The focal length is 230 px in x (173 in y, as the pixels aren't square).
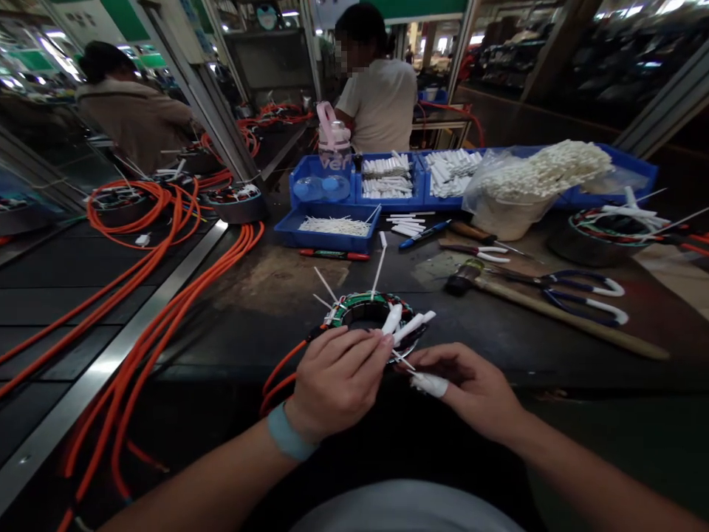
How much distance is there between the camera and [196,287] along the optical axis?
377 millimetres

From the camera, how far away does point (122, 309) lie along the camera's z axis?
41.9 centimetres

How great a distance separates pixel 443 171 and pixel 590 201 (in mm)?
332

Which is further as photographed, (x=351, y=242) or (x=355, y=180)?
(x=355, y=180)

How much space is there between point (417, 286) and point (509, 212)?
0.800 ft

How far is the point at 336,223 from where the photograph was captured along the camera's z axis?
1.745 ft

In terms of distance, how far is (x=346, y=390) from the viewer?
0.197m

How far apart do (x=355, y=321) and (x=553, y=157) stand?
17.17 inches

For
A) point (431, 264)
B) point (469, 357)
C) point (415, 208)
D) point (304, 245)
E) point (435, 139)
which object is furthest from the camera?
point (435, 139)

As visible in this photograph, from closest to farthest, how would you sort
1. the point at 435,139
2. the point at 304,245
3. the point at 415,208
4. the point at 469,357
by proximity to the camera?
the point at 469,357 < the point at 304,245 < the point at 415,208 < the point at 435,139

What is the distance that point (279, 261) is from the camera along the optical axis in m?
0.472

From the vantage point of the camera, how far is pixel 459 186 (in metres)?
0.528

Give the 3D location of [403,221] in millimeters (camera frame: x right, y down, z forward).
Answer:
(114, -137, 541)

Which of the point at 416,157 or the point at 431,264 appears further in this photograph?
the point at 416,157

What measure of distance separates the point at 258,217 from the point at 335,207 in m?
0.204

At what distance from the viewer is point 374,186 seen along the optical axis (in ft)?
1.979

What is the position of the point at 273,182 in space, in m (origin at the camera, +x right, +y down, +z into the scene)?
(-0.300, -0.413, 0.858)

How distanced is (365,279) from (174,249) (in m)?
0.458

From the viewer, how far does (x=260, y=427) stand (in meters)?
0.217

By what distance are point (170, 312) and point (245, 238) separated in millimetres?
249

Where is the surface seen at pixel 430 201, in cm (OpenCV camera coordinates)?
(17.5, -19.6, 52.8)

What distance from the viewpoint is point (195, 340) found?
1.166 feet

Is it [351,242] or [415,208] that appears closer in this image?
[351,242]
